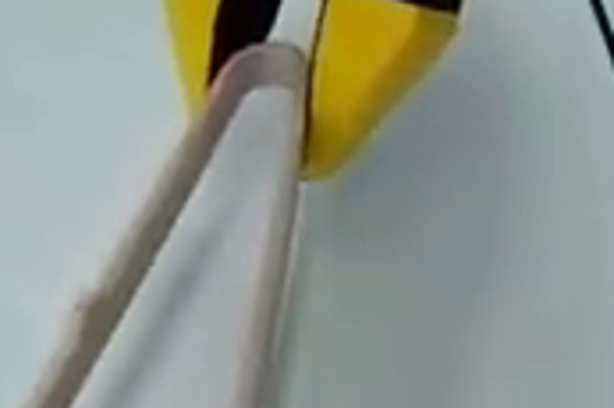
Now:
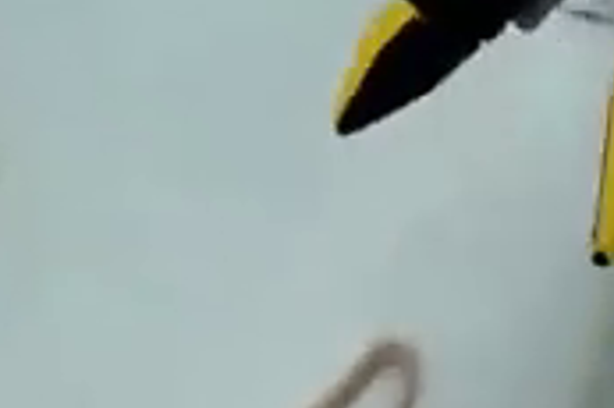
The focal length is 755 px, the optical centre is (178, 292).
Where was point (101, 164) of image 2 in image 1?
out of view
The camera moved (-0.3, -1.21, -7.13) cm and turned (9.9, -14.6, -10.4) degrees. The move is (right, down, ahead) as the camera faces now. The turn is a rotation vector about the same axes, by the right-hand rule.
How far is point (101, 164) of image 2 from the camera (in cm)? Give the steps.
Same point in image 1: out of view, so can't triangulate
Estimated depth: about 36.5 cm
